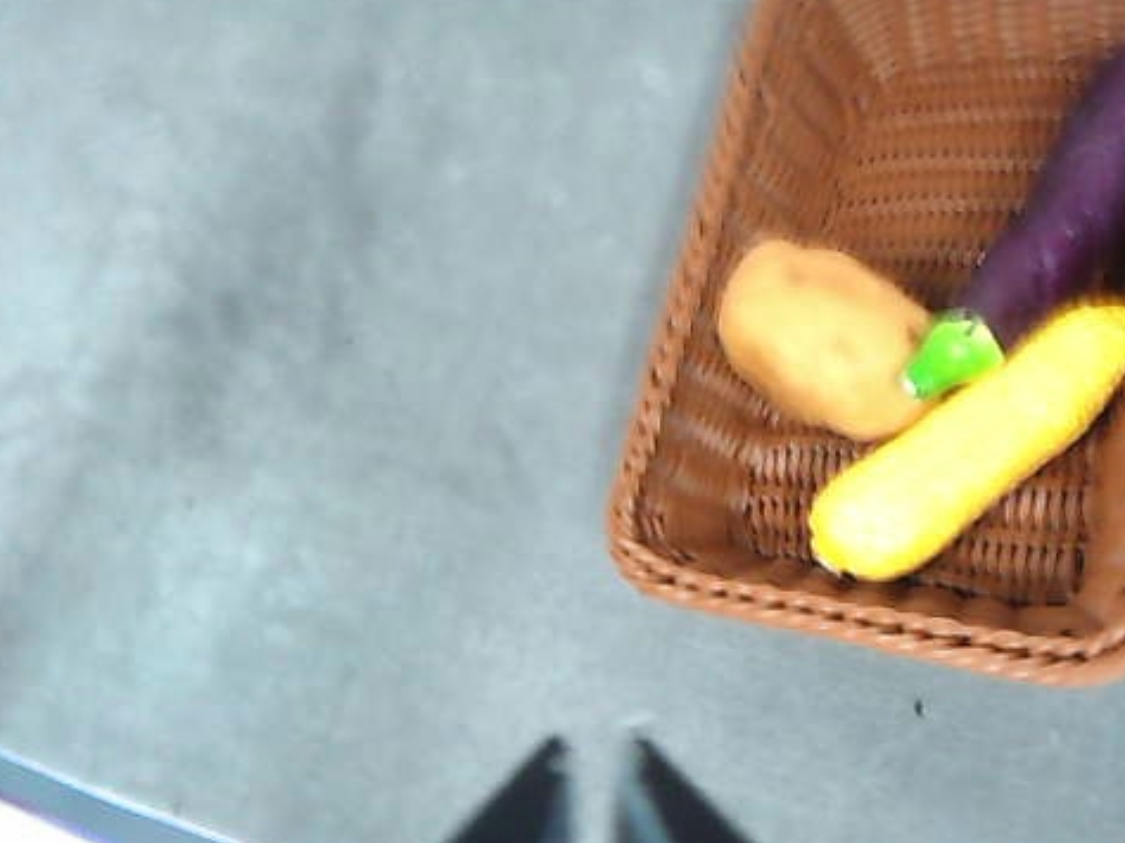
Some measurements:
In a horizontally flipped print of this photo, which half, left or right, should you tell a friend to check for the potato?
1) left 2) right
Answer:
1)
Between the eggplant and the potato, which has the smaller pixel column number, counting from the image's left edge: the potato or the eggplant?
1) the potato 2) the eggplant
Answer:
1)
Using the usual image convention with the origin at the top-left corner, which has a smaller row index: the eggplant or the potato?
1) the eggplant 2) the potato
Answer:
1)
